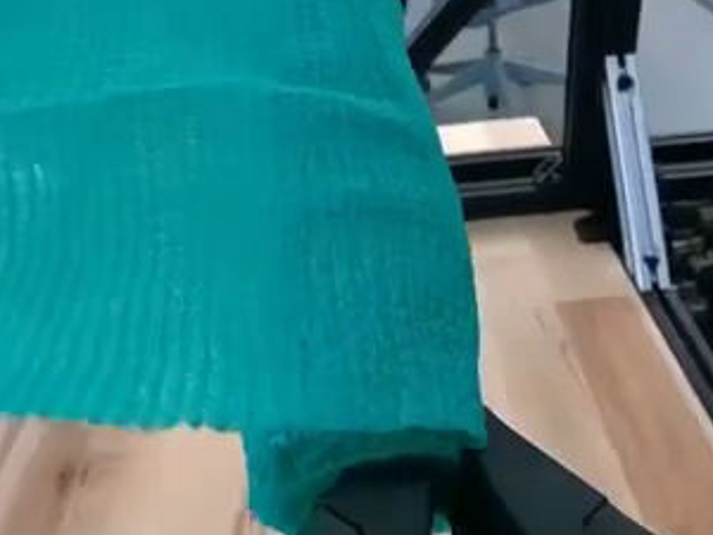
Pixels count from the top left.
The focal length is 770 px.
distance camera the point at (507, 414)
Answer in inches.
about 15.7 in
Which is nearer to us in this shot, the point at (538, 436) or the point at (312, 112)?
the point at (312, 112)
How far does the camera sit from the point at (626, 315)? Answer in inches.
about 18.2 in
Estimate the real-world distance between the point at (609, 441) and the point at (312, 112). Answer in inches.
about 12.3 in
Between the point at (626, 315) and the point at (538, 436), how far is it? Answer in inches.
about 4.7 in
